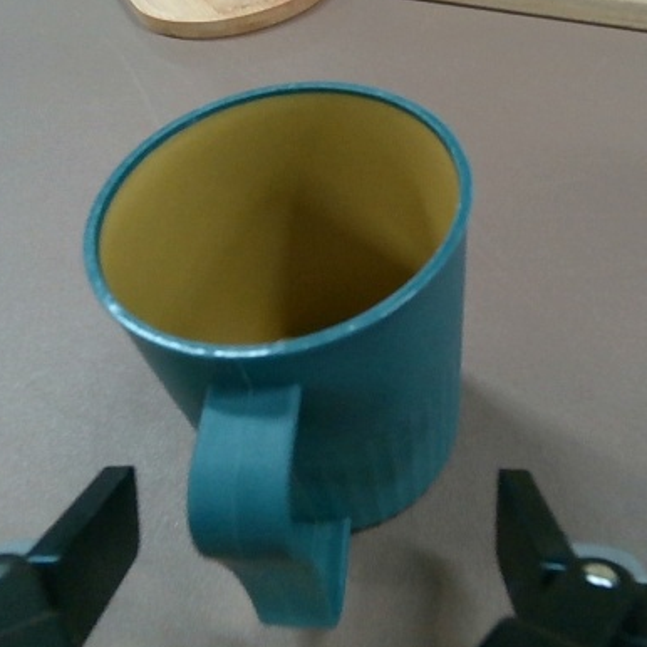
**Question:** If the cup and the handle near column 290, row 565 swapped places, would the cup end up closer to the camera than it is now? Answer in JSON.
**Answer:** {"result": "yes"}

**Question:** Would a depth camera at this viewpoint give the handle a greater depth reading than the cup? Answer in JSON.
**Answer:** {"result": "no"}

